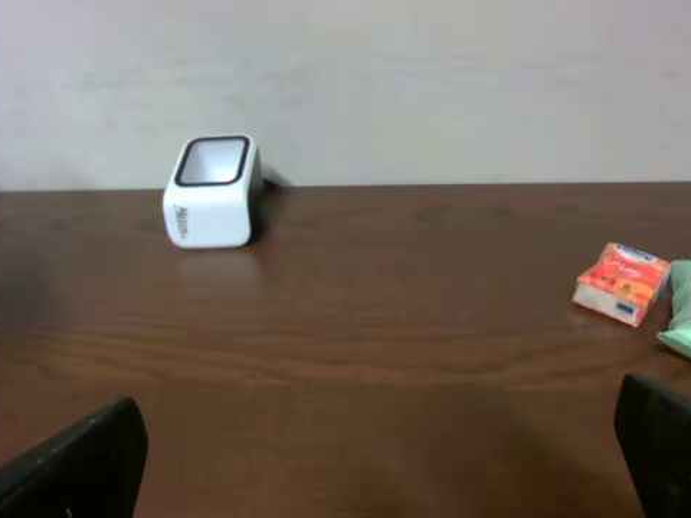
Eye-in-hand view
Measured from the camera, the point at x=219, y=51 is 54.4 centimeters away.
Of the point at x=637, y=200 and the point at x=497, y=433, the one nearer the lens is the point at x=497, y=433.
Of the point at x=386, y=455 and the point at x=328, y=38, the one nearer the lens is the point at x=386, y=455.
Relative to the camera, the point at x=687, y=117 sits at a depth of 51.8 centimeters.
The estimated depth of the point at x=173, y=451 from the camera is 29.0 centimeters.
